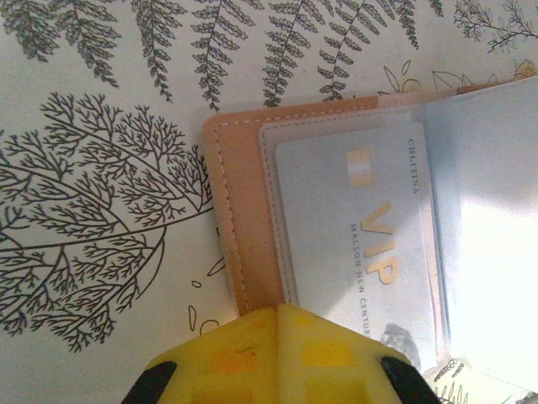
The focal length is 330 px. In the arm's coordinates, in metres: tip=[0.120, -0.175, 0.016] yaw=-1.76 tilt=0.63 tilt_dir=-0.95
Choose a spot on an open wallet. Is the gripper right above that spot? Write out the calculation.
Open wallet: pixel (239, 211)
Where the gripper would land: (270, 316)
Offset right in the picture ≈ -0.012 m
Offset up in the picture ≈ 0.032 m
Picture right, in the arm's axes = (cos(yaw), sin(yaw)) = (cos(-1.76), sin(-1.76)) = (-0.188, -0.982)
Picture up, in the arm's axes = (-sin(yaw), cos(yaw)) = (0.982, -0.188)
Move = offset right × picture right + offset up × picture up = -0.012 × (-0.188, -0.982) + 0.032 × (0.982, -0.188) = (0.034, 0.006) m
Goal = tip + move = (0.120, -0.175) + (0.034, 0.006) = (0.154, -0.169) m
Distance to move = √(0.034² + 0.006²) = 0.035 m
Lined up (within 0.02 m)? 0.035 ≥ 0.02, so no
